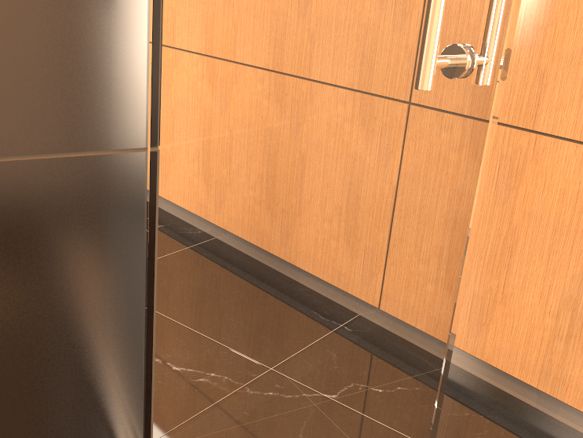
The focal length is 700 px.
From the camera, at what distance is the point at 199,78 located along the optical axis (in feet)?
4.68

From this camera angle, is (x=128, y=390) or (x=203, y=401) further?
(x=128, y=390)

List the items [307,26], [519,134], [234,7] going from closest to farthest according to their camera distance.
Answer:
1. [307,26]
2. [234,7]
3. [519,134]

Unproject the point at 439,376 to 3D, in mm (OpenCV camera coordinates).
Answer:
(230, 246, 1097)

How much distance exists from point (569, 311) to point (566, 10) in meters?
0.91

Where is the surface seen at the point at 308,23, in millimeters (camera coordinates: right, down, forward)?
(28, -327, 1176)

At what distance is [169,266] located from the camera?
164cm

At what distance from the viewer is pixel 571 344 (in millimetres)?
2246

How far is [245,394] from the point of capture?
1.49 meters

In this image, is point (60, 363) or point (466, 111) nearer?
point (466, 111)

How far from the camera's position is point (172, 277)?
164cm

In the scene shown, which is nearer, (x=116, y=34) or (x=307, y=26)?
(x=307, y=26)

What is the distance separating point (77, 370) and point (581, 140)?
1577mm

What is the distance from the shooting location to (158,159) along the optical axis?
160cm

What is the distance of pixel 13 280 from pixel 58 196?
0.72 feet

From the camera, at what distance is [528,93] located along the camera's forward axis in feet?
7.26

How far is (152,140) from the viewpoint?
5.25 ft

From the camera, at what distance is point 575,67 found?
209cm

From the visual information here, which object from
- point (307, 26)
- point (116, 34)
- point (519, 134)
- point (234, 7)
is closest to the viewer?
point (307, 26)

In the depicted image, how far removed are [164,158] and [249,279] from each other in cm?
37

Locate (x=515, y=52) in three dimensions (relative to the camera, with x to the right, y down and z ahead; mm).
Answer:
(699, -520, 2220)

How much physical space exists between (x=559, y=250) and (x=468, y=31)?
1.44 meters

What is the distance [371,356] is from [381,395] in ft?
0.22
